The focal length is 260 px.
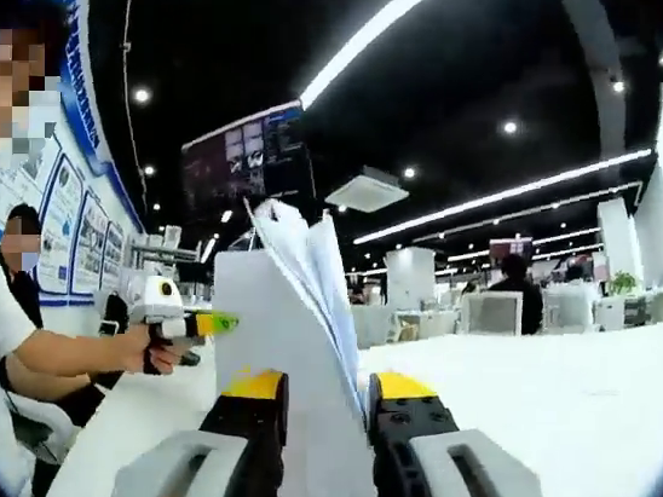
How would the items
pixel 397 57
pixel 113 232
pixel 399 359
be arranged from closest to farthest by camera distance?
pixel 399 359 → pixel 397 57 → pixel 113 232

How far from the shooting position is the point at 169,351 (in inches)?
11.26

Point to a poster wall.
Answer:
[62, 232]

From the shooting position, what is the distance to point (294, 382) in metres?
0.234

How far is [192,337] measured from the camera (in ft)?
0.944

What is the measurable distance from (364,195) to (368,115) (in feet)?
4.143

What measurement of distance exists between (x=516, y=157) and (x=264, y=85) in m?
3.594

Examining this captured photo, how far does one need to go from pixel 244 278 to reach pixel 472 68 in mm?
2778

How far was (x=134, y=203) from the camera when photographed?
364.9 centimetres

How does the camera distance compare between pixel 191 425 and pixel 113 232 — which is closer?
pixel 191 425

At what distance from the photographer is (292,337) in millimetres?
258

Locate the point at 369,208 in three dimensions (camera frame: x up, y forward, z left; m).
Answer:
(0.650, 4.078, -0.618)

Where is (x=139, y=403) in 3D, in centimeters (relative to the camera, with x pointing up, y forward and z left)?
(-20.4, 22.0, 25.7)

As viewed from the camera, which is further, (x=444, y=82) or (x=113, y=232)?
(x=113, y=232)

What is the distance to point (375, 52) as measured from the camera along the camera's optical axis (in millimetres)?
1772

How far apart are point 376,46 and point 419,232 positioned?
15.199 ft

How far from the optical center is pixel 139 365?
266mm

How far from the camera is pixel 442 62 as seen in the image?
177.4 centimetres
